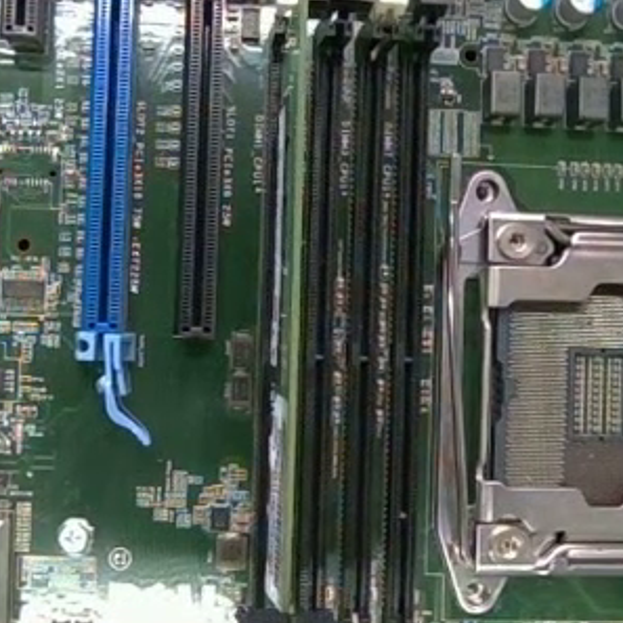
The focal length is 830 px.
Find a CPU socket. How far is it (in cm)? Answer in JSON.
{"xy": [600, 414], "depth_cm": 19.4}
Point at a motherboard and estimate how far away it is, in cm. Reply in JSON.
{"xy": [139, 233], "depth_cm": 19.1}
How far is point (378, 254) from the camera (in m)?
0.192
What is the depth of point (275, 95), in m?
0.192
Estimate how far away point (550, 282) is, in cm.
18.9
